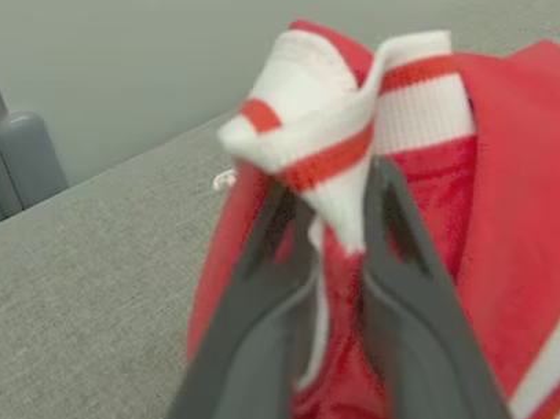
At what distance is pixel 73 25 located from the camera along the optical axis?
0.592 meters

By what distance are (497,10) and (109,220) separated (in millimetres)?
312

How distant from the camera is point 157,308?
27.7 centimetres

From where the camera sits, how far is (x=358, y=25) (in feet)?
2.632

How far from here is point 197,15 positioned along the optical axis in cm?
65.8

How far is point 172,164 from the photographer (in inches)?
13.62

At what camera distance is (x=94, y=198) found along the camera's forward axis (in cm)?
33.1

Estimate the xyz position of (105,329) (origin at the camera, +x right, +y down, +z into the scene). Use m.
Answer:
(-0.067, 0.046, 0.271)

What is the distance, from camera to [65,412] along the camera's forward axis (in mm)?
247

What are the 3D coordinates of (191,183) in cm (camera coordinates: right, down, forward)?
(-4.3, -1.4, 33.3)

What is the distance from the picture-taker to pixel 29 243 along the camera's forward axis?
0.309 m

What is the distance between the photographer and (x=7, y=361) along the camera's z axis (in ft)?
0.863

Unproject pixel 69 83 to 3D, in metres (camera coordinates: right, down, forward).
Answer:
(-0.194, -0.118, 0.625)

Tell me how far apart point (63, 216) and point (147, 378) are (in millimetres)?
103
